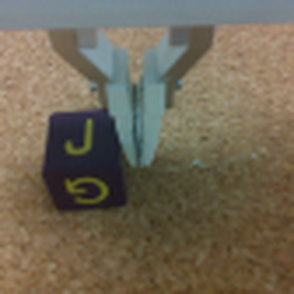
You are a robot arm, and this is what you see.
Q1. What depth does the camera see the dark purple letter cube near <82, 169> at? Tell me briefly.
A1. Approximately 16.0 cm.

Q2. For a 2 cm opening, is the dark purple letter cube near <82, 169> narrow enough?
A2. no

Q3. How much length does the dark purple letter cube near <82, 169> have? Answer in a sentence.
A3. I make the dark purple letter cube near <82, 169> about 4.7 cm.

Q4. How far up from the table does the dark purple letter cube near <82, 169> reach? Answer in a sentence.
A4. It stands 3.5 cm high.

